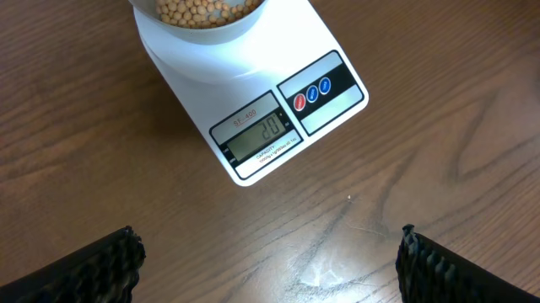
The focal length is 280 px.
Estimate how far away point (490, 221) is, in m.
0.27
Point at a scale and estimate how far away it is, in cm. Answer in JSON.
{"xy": [268, 88], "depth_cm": 24.8}
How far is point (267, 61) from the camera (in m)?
0.24
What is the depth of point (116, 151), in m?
0.25
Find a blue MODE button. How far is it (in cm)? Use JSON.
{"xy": [325, 84], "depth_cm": 25.5}
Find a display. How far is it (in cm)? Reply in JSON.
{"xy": [268, 129], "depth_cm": 24.8}
